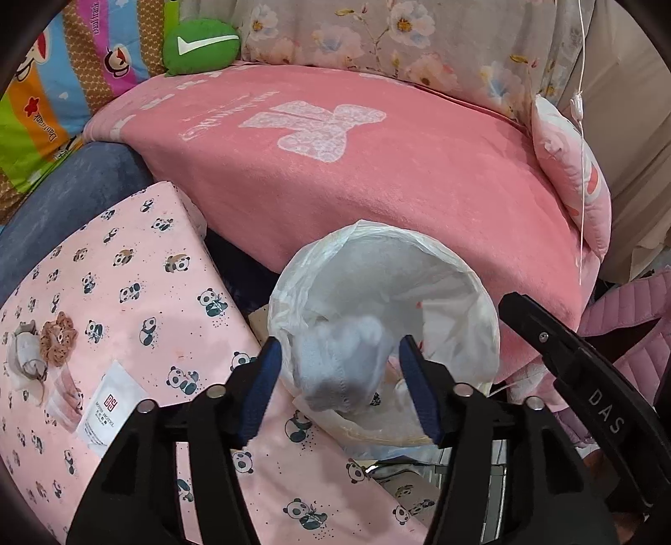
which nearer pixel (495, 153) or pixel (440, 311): pixel (440, 311)
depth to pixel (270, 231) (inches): 16.4
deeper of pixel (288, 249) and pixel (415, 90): pixel (415, 90)
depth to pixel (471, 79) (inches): 21.9
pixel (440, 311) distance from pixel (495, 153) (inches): 15.2
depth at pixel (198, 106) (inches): 17.4
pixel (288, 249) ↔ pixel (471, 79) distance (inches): 30.1
